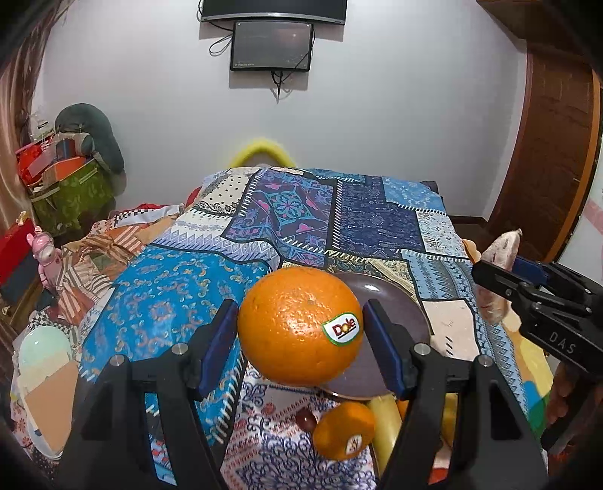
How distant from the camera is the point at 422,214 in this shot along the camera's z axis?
0.531 meters

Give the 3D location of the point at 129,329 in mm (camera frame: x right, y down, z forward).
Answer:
(-200, 100, 199)

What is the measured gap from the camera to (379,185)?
0.592m

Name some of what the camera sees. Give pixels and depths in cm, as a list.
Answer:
- dark red fruit (305,418): 18.3 cm
- plate (411,317): 28.6 cm
- large orange (297,323): 9.3 cm
- banana (384,426): 16.0 cm
- small orange (343,430): 14.0 cm
- patchwork cloth (169,301): 24.5 cm

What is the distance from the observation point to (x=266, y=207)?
0.436 meters

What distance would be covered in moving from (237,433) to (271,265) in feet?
0.785

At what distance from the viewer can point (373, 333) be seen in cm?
9.5

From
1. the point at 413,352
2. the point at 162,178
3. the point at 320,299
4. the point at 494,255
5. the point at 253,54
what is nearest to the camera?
the point at 413,352

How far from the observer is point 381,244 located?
1.500 ft

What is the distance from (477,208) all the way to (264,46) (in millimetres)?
2190

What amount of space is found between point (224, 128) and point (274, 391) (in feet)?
4.088

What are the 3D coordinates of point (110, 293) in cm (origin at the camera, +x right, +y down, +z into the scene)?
(-26.5, 7.0, 23.4)

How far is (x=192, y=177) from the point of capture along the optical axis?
1.228 meters

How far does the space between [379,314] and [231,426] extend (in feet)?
0.639

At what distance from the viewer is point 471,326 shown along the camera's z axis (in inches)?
11.16

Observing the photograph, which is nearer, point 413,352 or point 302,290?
point 413,352

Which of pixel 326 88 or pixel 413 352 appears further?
pixel 326 88

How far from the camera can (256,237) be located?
38.1 cm
